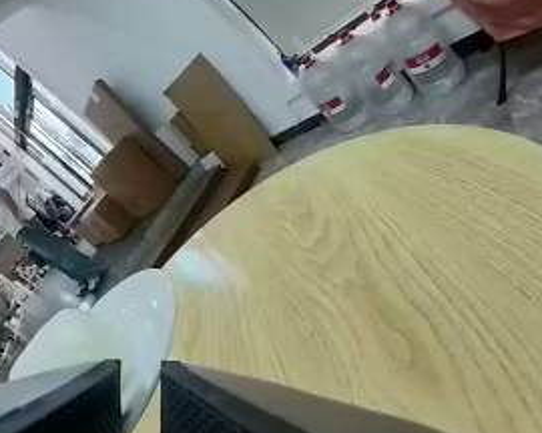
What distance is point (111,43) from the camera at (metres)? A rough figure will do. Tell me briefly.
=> Point (111,43) has a depth from the camera of 2.1 meters.
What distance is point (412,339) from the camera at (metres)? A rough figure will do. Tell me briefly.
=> Point (412,339) has a depth from the camera of 0.2 meters.
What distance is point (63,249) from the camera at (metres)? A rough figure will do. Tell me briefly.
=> Point (63,249) has a depth from the camera of 2.0 meters.
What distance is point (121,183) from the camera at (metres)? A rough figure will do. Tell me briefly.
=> Point (121,183) has a depth from the camera of 2.5 meters.
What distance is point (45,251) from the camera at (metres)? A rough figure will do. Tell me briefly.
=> Point (45,251) has a depth from the camera of 1.9 meters.
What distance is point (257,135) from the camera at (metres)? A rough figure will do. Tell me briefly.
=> Point (257,135) has a depth from the camera of 2.4 meters.
